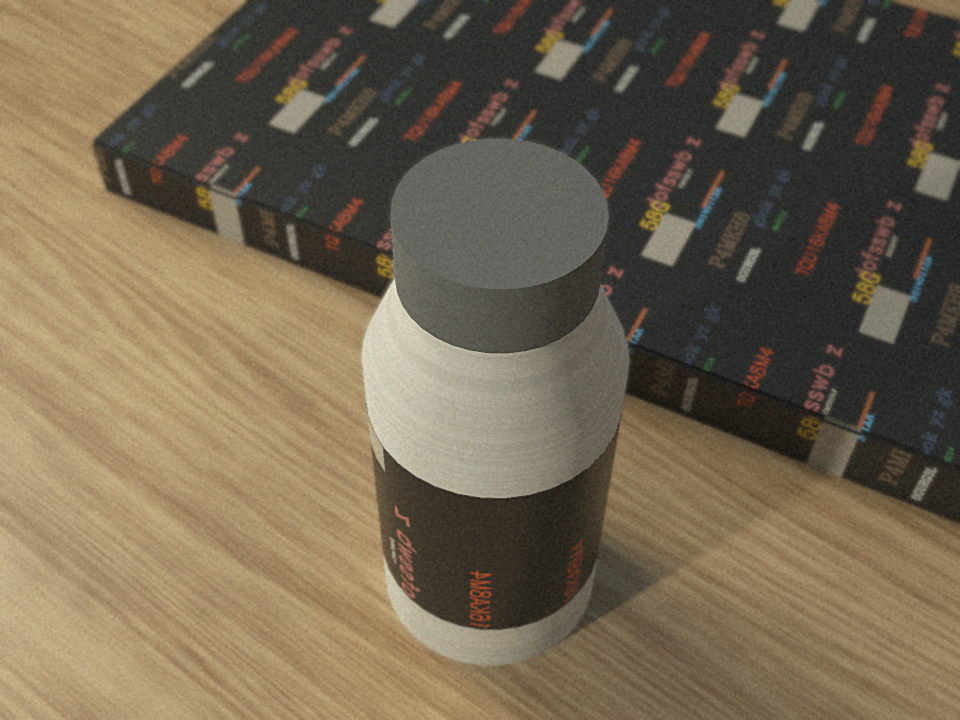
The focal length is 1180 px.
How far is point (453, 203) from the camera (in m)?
0.16
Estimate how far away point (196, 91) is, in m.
0.31
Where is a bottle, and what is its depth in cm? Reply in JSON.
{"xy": [494, 398], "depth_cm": 16.7}
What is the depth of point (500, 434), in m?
0.17
